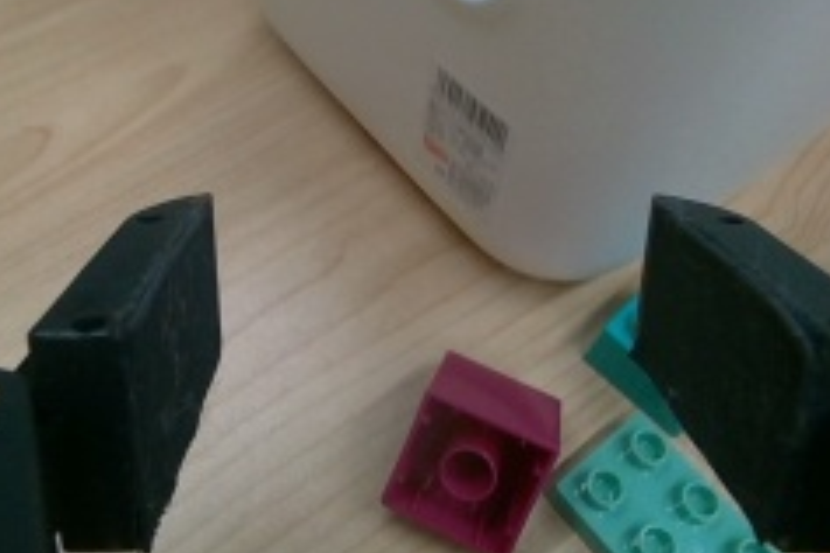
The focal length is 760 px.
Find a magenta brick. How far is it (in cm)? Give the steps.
Position in the image: (478, 456)
Edge pixels: (440, 535), (512, 379)
Size in pixels = √((512 − 440)² + (535 − 379)²) = 172 px
Physical size ≈ 4.0 cm
Distance from the camera = focal length × physical size / size in pixels = 760 × 4.0 / 172 = 17.7 cm
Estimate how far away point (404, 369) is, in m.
0.21
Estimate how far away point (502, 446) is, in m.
0.17
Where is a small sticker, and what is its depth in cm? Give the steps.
Position in the image: (467, 131)
Edge pixels: (427, 105), (499, 176)
Size in pixels = √((499 − 427)² + (176 − 105)²) = 101 px
Physical size ≈ 2.7 cm
Distance from the camera = focal length × physical size / size in pixels = 760 × 2.7 / 101 = 20.3 cm
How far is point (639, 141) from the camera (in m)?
0.16
